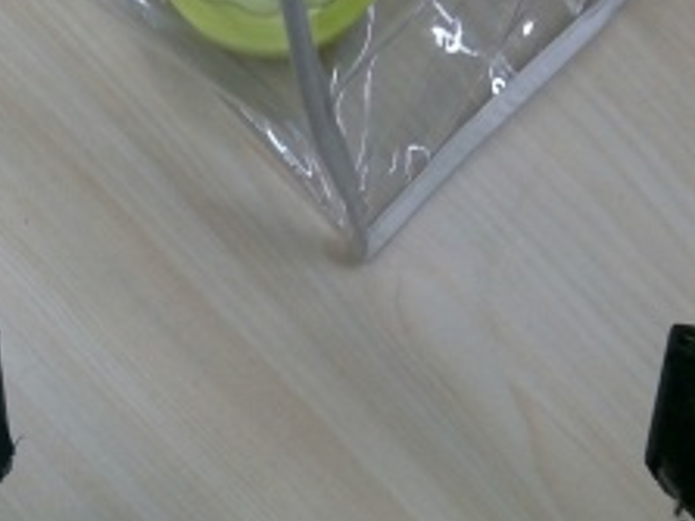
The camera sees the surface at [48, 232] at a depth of 26.6 centimeters.
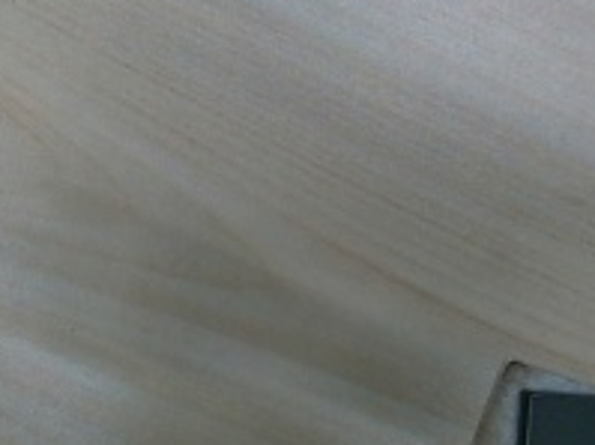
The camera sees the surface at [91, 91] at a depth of 12.4 centimeters.
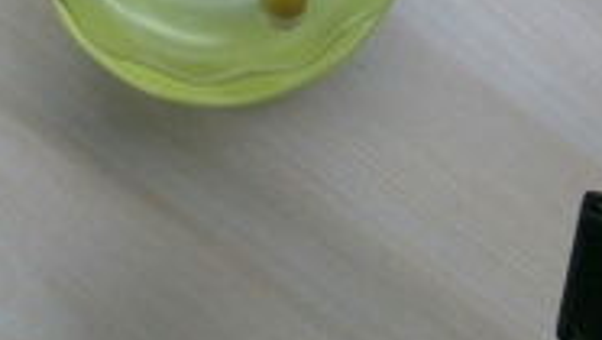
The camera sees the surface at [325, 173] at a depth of 20.7 centimeters.
